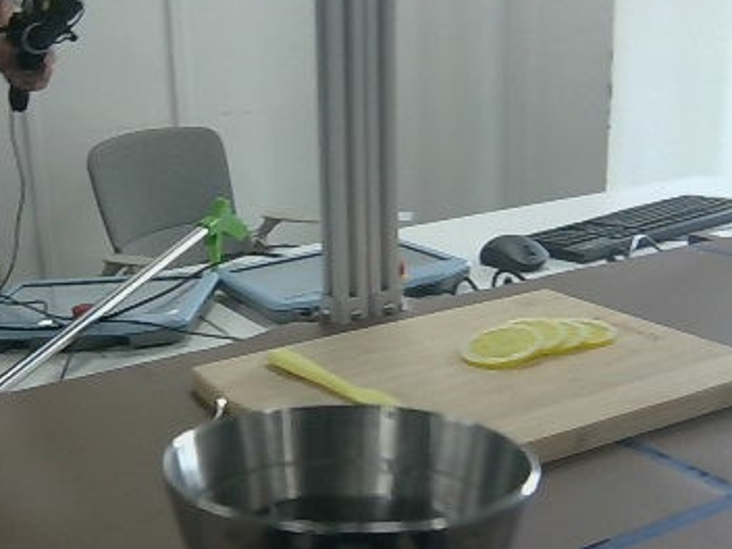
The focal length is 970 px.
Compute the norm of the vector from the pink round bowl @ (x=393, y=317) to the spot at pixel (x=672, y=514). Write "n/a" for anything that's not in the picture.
n/a

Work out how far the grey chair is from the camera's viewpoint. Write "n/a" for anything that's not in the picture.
approx. 2345 mm

